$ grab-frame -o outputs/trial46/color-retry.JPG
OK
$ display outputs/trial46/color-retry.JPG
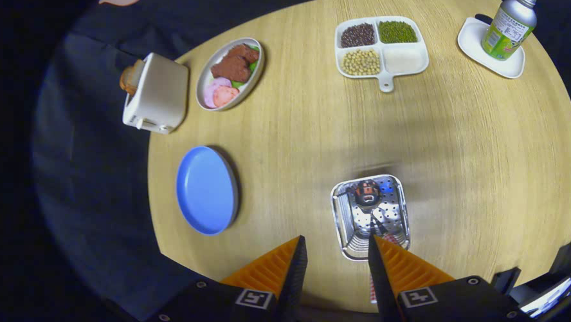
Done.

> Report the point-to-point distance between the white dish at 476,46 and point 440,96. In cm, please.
16.2cm
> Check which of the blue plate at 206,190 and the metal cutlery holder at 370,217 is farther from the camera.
the blue plate
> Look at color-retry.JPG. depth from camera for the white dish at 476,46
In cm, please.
19.6cm
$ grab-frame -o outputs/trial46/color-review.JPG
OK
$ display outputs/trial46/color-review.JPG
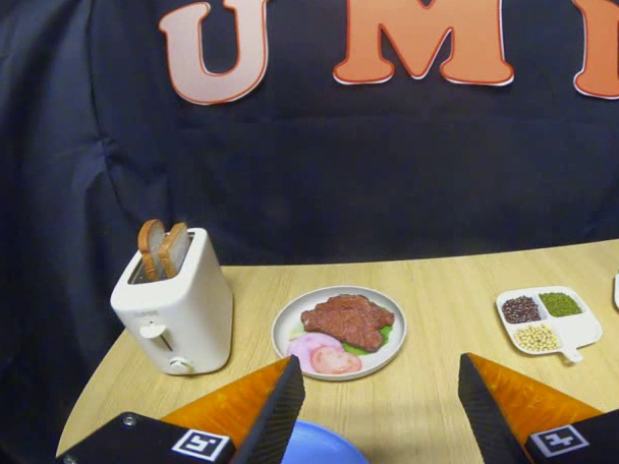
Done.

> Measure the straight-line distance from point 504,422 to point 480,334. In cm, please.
38.8cm
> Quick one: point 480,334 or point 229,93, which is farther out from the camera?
point 229,93
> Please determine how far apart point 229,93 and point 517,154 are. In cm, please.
62.3cm
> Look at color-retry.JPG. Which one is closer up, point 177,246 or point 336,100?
point 336,100
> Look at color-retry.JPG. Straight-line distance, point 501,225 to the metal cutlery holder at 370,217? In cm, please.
21.5cm
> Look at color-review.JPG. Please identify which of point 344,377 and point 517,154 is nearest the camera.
point 344,377
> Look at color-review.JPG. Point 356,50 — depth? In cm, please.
53.2cm
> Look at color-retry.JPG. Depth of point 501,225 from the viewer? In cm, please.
17.1cm
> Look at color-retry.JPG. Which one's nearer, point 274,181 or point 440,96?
point 440,96
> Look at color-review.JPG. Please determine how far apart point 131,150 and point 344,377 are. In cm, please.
78.2cm
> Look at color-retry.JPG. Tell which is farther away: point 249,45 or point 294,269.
point 249,45
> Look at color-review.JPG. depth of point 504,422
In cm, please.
7.4cm
